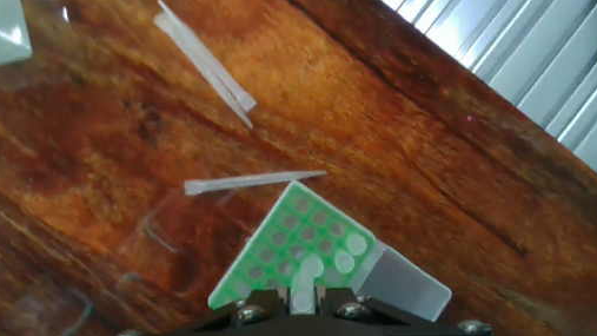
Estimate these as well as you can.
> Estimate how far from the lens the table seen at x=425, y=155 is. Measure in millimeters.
about 582 millimeters
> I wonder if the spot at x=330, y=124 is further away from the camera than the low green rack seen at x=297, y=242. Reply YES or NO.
YES
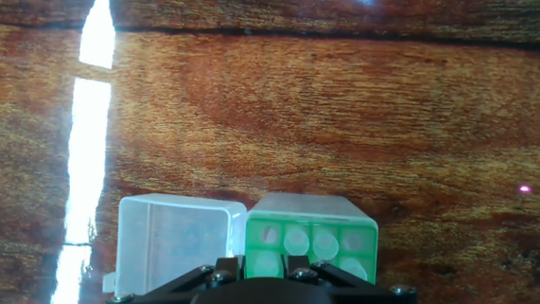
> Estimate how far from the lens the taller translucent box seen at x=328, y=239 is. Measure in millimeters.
about 270 millimeters
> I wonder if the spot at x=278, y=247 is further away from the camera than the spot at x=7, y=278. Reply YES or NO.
NO
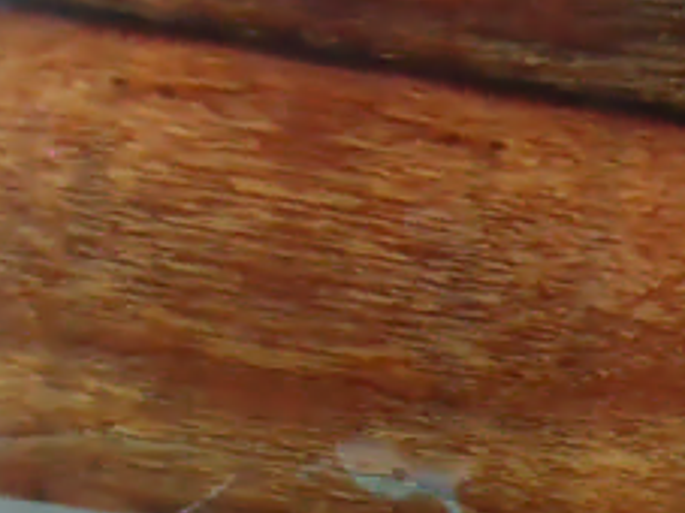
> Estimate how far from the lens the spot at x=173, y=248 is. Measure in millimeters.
about 435 millimeters
